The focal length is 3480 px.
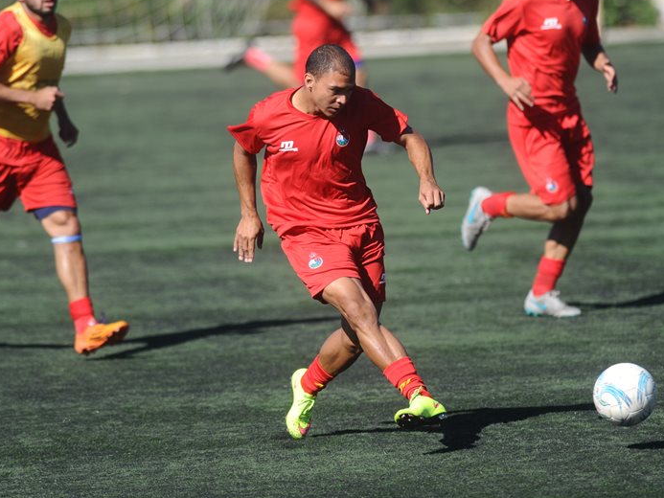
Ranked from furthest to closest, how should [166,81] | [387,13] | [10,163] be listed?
1. [387,13]
2. [166,81]
3. [10,163]

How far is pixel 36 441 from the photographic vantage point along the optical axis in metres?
13.3

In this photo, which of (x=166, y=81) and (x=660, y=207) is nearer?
(x=660, y=207)

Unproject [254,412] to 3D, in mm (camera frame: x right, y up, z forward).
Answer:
(-311, -655, 13962)

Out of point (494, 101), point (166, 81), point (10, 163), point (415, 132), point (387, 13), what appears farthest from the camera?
point (387, 13)

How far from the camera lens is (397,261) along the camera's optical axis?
66.7ft

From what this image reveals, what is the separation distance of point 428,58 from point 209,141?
15752 mm

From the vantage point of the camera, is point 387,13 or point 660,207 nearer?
point 660,207

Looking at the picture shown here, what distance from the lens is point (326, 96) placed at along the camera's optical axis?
12501 mm

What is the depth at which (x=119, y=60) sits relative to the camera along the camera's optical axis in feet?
167

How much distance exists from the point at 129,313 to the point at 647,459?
21.6 ft

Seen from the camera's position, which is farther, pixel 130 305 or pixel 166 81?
pixel 166 81

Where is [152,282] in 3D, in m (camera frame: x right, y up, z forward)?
(-1.02, -0.19, 19.83)

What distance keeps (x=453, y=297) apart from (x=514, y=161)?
9.51 metres

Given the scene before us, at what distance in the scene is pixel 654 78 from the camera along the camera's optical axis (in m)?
38.9

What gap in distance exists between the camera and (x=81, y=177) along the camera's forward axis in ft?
91.4

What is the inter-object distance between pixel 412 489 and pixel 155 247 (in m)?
10.4

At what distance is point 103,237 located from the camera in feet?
74.1

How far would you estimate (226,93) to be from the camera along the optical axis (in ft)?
132

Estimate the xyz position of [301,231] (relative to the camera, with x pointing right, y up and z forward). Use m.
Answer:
(-0.12, 0.07, 13.12)

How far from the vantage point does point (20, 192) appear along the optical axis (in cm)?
1722

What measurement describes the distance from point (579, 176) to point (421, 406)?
18.6ft

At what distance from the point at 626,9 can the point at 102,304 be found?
34.3m
